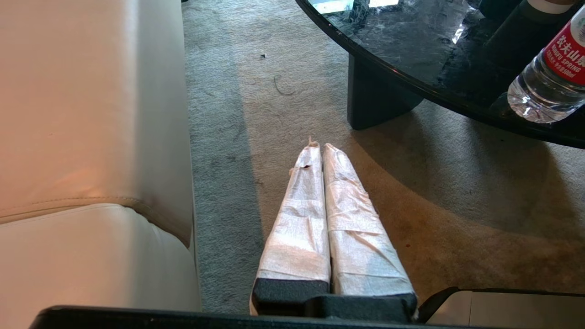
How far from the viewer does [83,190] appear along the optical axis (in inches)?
12.73

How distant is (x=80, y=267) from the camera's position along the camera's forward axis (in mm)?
283

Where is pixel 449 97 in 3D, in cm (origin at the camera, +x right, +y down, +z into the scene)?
(19.0, -9.0, 35.9)

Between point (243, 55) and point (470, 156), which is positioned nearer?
point (470, 156)

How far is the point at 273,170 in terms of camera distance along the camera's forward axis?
2.696 feet

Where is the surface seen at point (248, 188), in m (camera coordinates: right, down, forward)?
(-0.121, 0.046, 0.798)

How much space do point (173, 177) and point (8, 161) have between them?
0.187m

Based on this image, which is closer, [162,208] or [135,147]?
[135,147]

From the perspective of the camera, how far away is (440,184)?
79.6 centimetres

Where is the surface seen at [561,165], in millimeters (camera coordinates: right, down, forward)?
(744, -17, 820)

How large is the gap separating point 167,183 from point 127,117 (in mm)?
103

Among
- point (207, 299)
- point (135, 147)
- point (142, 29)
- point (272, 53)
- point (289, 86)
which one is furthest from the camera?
point (272, 53)

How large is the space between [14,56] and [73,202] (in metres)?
0.243

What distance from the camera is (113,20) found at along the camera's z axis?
17.15 inches

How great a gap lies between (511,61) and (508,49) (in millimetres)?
23

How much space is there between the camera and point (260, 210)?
2.523 feet

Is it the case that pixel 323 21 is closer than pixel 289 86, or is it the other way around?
pixel 323 21

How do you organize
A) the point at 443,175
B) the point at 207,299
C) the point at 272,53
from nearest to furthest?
the point at 207,299 < the point at 443,175 < the point at 272,53

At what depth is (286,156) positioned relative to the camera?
841 millimetres

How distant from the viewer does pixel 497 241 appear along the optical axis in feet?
2.383

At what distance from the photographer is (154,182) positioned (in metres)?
0.385

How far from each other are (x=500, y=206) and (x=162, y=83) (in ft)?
2.755

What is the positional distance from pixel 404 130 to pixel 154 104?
69.1cm
